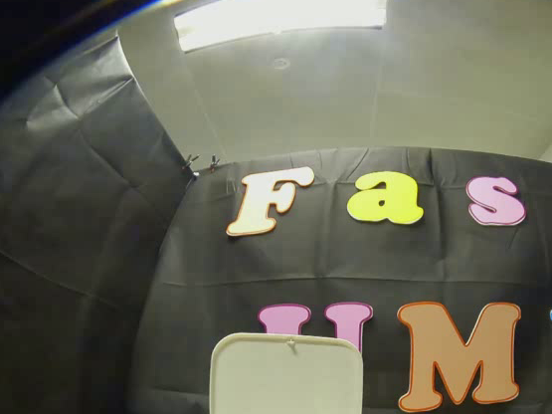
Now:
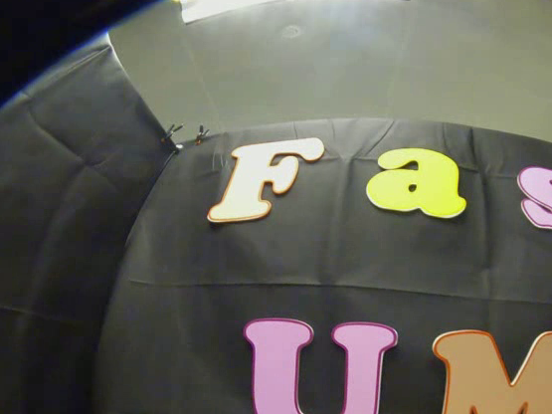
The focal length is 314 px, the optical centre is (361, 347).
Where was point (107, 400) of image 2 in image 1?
[142, 378]
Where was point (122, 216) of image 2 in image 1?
[155, 231]
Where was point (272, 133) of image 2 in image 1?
[272, 163]
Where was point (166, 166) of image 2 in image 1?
[187, 191]
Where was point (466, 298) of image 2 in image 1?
[425, 282]
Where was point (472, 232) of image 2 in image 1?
[430, 232]
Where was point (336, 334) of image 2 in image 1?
[327, 313]
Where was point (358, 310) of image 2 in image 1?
[344, 295]
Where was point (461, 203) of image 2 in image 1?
[420, 211]
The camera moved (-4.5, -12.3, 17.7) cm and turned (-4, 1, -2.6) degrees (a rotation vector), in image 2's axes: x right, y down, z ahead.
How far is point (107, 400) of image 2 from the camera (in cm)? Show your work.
Same point in image 1: (142, 378)
Lens distortion: too large to triangulate
Depth by eye ≈ 55.7 cm
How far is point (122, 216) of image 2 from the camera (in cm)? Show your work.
Same point in image 1: (155, 231)
Lens distortion: too large to triangulate
Depth by eye ≈ 53.8 cm
